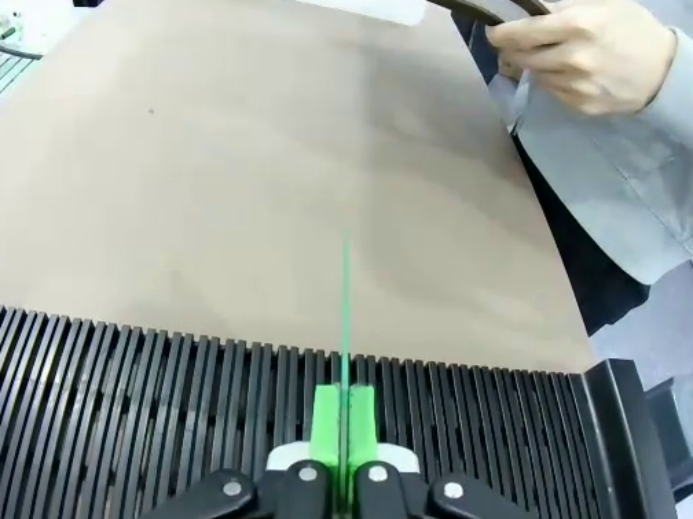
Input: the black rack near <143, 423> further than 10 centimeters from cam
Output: Yep
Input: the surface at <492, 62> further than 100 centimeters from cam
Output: Yep
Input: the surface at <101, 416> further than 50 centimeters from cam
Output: Nope
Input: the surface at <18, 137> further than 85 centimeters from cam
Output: Nope
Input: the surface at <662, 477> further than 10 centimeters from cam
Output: Yep
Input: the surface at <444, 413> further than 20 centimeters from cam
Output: Yep
